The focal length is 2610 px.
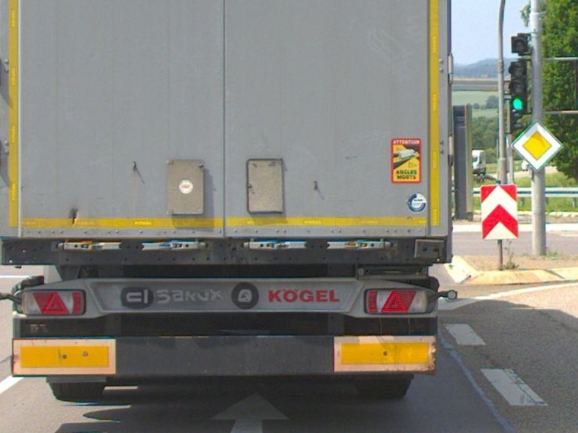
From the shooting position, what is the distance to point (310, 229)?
14175mm

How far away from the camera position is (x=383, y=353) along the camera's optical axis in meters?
14.4

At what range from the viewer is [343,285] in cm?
1681

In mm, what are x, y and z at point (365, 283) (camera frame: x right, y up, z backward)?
(422, -367, -14402)

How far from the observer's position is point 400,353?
1436 centimetres

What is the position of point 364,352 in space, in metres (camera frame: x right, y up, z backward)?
(0.41, -0.74, -14.16)

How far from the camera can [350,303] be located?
14419 mm

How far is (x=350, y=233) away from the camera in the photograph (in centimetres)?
1414

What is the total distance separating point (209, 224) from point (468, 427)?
2.43m

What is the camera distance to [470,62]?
1402 centimetres

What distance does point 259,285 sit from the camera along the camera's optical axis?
57.3ft

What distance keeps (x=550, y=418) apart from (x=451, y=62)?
11.0 ft

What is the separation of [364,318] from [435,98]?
1.26 m

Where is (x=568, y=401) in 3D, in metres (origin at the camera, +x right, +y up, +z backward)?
(1.86, -1.23, -17.39)

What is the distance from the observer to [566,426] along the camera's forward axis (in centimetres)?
1576

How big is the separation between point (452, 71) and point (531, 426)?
2849 millimetres
